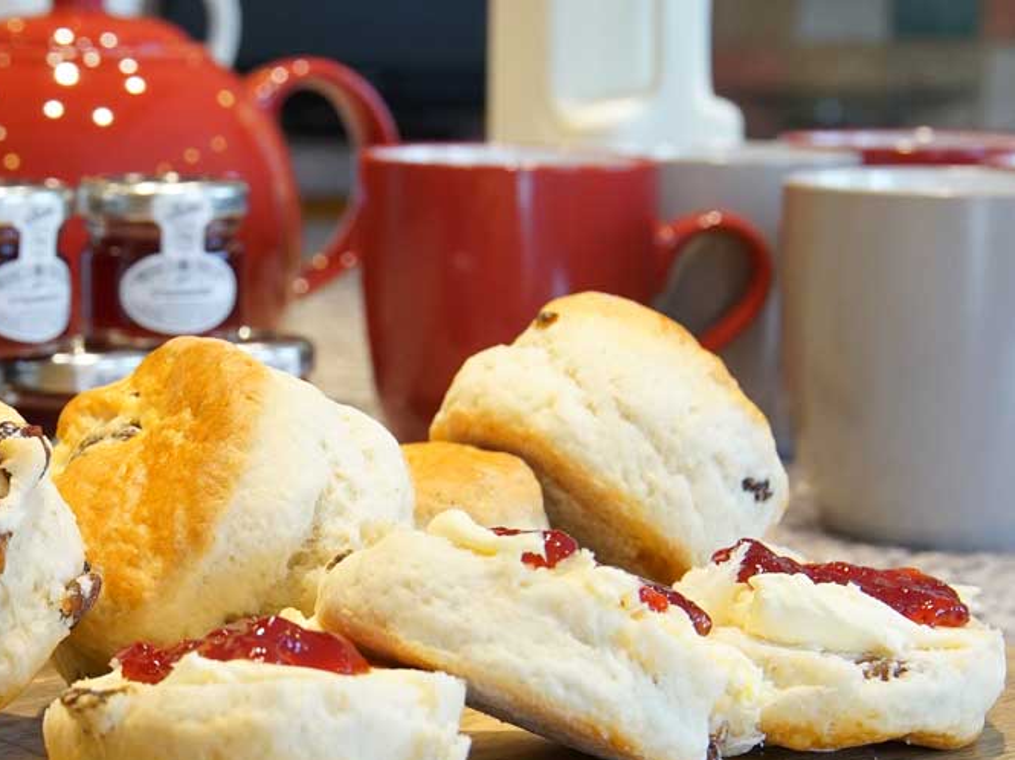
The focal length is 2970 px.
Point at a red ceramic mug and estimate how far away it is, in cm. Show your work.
Location: (510, 254)
Endpoints: (364, 284), (742, 220)
Apparent size = √((742 - 364)² + (284 - 220)²) = 383 px
Physical size ≈ 9.5 cm
Distance from the camera = focal length × physical size / apparent size = 2970 × 9.5 / 383 = 73.7 cm
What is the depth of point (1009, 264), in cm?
66.3
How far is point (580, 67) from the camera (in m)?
0.883
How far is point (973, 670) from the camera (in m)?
0.532
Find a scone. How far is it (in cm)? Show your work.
Location: (551, 641)
Endpoints: (344, 562), (756, 724)
Apparent size = √((756 - 344)² + (724 - 562)²) = 443 px
Physical size ≈ 7.5 cm
Distance from the camera = focal length × physical size / apparent size = 2970 × 7.5 / 443 = 50.3 cm
